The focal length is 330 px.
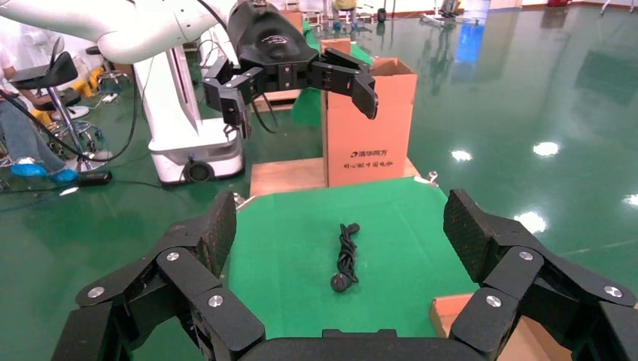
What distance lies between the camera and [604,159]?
2.178 metres

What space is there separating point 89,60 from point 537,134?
14.633ft

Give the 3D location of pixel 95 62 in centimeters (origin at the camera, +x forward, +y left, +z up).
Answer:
(367.5, 254.5, 138.1)

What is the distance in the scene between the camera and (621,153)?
88.25 inches

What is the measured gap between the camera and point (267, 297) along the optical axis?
666 mm

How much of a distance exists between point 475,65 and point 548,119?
5.113ft

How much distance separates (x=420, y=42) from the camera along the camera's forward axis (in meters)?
4.921

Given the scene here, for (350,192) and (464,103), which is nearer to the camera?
(350,192)

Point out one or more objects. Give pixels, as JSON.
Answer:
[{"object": "power cord", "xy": [347, 259]}]

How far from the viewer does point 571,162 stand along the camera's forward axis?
7.087ft

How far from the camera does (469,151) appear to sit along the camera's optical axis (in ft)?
7.680

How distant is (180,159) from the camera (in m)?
2.014

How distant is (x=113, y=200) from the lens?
2011 mm

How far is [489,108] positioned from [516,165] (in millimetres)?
965

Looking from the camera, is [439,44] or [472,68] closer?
[472,68]

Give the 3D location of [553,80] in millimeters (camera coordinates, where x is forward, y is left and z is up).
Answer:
(3479, -2488, 1114)

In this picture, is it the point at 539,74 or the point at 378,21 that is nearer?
the point at 539,74

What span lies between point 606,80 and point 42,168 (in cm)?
509.5
